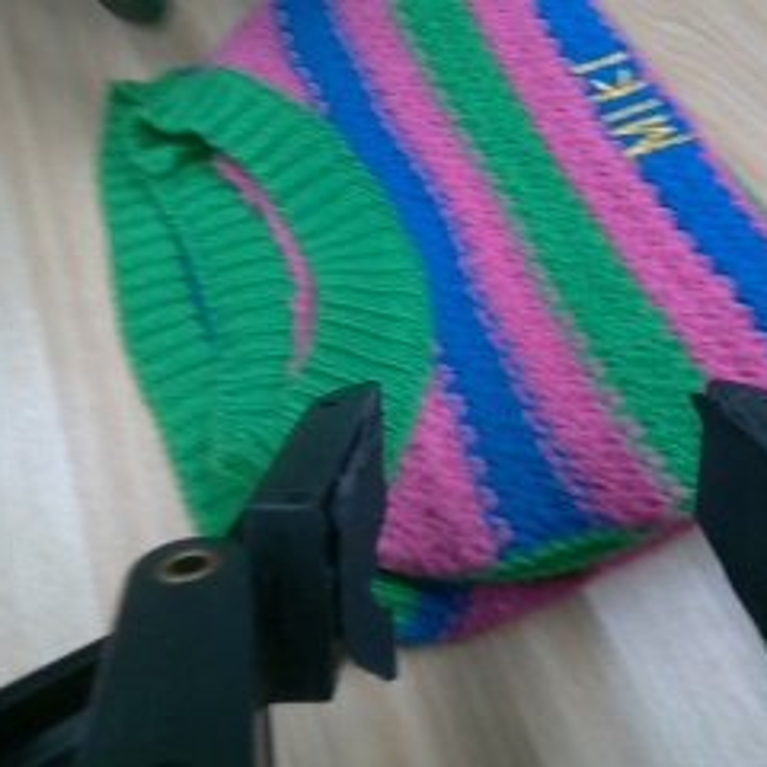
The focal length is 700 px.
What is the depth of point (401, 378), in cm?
13.8
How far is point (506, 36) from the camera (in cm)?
16.8
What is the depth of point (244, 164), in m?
0.162
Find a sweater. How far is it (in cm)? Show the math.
Position in the image: (477, 241)
Endpoints: (161, 433), (702, 143)
Span in pixels = sqrt((702 - 161)**2 + (433 - 143)**2) = 614 px
True span ~ 12.8 cm
Distance = focal length * true span / span in pixels = 700 * 12.8 / 614 = 14.6 cm
